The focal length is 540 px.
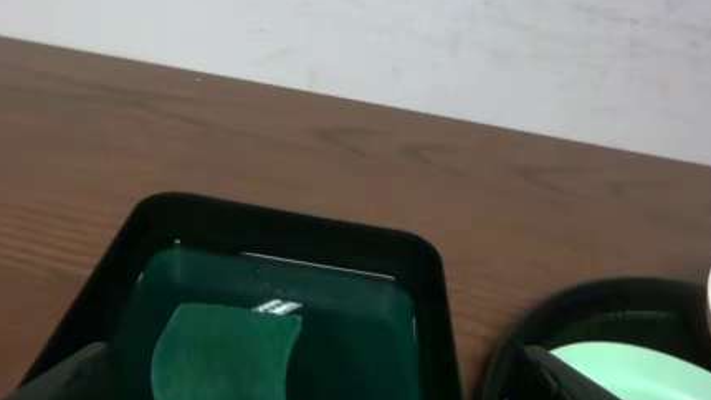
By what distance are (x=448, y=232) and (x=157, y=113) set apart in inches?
11.49

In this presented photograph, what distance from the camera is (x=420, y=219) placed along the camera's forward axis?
0.435 m

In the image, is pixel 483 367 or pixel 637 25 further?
pixel 637 25

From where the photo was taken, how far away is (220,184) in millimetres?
422

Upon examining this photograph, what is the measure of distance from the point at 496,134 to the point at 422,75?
0.105m

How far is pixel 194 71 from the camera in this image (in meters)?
0.589

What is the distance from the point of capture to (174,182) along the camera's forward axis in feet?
1.346

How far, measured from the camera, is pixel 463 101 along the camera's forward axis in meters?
0.594

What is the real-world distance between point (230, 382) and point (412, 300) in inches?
5.51

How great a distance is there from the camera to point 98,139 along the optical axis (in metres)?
0.441

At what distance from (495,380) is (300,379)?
0.333 ft

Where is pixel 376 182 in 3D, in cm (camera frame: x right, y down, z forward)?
(1.7, -1.5, 46.5)

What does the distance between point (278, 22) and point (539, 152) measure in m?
0.306

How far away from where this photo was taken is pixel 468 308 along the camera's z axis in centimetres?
35.9

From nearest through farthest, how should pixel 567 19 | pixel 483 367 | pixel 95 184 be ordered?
pixel 483 367 < pixel 95 184 < pixel 567 19

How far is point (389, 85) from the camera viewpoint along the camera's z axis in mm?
587

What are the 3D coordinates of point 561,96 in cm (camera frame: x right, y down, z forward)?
(21.9, -11.1, 58.7)

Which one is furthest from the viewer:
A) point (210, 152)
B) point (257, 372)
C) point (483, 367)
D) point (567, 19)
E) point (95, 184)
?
point (567, 19)

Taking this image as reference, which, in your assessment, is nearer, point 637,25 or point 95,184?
point 95,184

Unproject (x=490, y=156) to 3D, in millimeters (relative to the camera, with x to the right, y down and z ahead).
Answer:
(134, -44, 547)

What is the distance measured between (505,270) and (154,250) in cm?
24.6

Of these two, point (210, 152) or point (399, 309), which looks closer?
point (399, 309)

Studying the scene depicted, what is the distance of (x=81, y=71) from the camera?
54.4 cm
